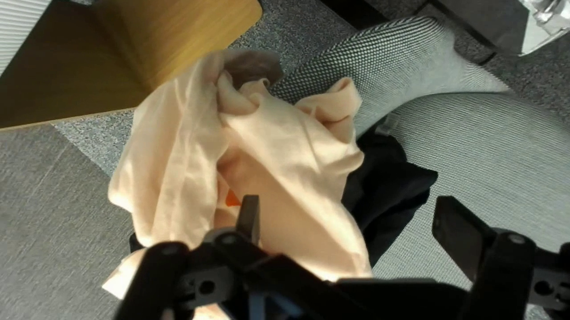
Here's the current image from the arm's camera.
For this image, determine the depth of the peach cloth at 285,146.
0.189 metres or so.
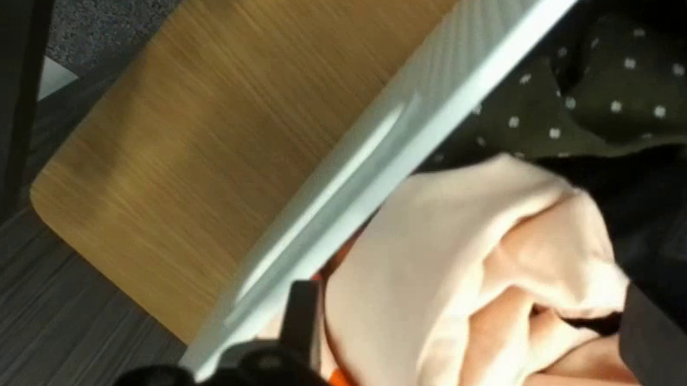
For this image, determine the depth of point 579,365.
0.301 metres or so.
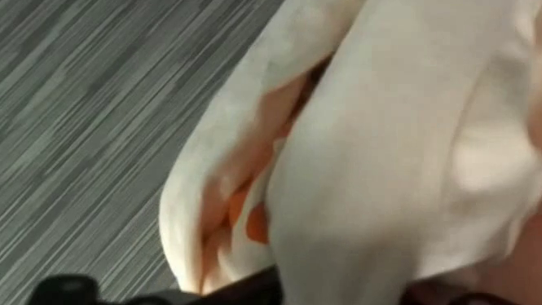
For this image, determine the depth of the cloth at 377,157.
0.124 metres or so.
